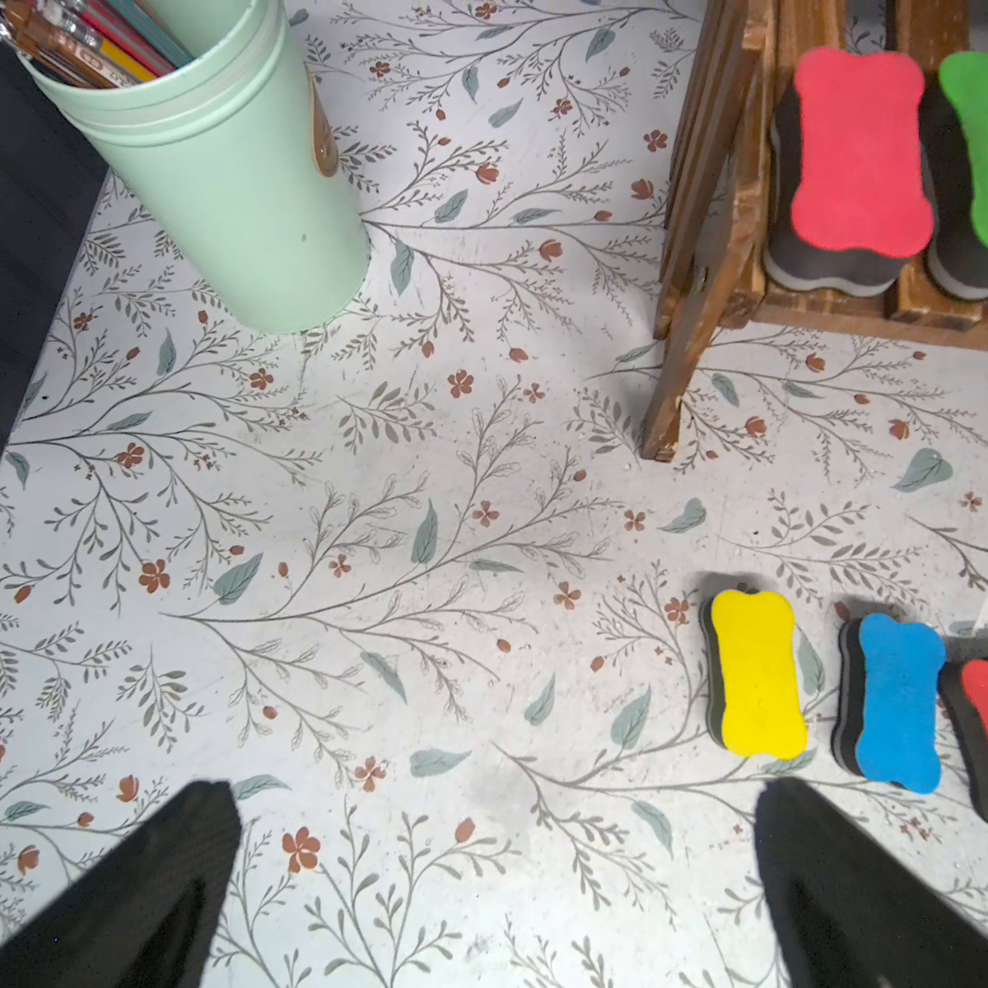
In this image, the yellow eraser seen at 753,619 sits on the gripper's right.
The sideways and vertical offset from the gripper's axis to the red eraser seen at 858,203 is 10.4 cm to the right and 8.6 cm up.
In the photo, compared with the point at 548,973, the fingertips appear higher.
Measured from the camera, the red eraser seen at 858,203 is 15.5 cm away.
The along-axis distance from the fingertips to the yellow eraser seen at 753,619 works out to 15.1 cm.
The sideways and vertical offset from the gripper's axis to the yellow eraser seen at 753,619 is 12.9 cm to the right and 8.4 cm down.
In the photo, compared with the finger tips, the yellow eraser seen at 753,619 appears higher.
